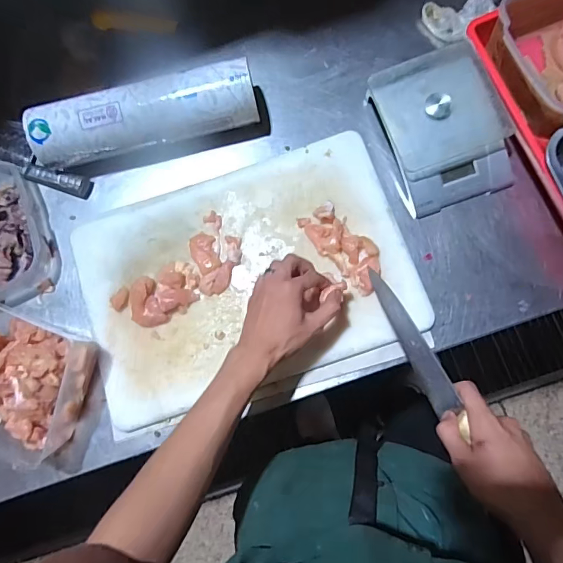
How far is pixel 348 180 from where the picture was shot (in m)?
0.588

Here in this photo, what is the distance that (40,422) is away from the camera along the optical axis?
0.545 meters

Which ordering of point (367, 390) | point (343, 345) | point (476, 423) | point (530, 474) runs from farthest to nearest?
point (367, 390) > point (343, 345) > point (476, 423) > point (530, 474)

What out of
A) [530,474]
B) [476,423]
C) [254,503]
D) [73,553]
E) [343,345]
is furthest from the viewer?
[343,345]

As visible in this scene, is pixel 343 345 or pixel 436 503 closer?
pixel 436 503

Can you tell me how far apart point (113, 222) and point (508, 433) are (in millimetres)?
549

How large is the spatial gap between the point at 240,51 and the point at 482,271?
19.57 inches

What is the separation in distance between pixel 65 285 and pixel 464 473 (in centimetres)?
56.4

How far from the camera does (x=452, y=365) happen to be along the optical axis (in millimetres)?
1344

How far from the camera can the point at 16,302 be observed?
1.987 ft

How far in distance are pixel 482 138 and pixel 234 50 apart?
40.2 centimetres

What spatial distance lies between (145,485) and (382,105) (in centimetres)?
52.4

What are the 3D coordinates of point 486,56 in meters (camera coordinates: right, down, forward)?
(0.273, -0.299, 0.563)

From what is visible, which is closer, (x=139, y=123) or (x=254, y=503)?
(x=254, y=503)

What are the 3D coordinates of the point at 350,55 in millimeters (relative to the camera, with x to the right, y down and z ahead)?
(103, -338, 633)

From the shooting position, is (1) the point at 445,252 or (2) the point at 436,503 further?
(1) the point at 445,252

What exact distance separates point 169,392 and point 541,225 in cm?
54.4

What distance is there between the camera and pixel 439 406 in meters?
0.455

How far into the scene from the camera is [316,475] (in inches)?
18.47

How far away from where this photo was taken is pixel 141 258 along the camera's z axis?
602mm

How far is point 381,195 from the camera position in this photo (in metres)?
0.579

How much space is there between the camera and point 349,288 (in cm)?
56.2

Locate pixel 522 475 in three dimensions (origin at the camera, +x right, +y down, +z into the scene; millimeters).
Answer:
(208, 167, 366)
